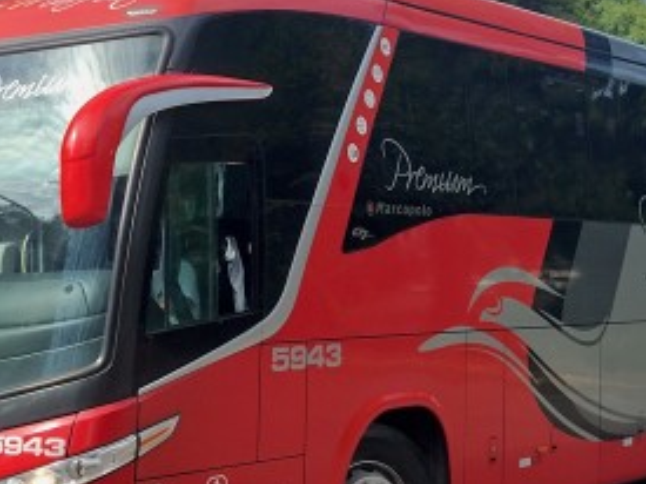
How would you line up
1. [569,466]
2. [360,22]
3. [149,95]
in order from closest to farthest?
[149,95]
[360,22]
[569,466]

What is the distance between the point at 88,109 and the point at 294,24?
2.07m

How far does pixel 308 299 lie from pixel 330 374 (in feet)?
1.44

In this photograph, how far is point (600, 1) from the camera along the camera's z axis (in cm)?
5729

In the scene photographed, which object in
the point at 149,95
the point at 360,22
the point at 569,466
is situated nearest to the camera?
the point at 149,95

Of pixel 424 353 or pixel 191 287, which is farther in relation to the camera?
pixel 424 353

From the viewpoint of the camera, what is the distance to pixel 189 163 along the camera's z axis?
690 centimetres

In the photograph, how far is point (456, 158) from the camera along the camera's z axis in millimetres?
8712

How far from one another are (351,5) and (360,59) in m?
0.31

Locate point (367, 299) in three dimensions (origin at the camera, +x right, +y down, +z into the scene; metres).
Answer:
(0.26, 0.33, 7.91)

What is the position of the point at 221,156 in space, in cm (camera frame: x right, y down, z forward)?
(-52, -44, 709)

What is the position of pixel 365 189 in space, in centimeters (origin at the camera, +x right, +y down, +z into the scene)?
(24, -30, 793)

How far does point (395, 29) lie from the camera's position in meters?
8.27

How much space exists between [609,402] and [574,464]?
66 centimetres

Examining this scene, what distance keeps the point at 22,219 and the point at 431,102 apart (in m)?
2.88

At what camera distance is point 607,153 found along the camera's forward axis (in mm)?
10333

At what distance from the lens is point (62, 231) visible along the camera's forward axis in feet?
21.7

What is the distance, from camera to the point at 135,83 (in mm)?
6265

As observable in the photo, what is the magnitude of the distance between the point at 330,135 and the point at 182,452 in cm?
204

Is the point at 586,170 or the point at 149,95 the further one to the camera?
the point at 586,170

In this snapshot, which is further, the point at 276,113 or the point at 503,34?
the point at 503,34

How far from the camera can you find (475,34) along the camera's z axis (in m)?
9.01

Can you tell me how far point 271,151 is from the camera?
735 cm
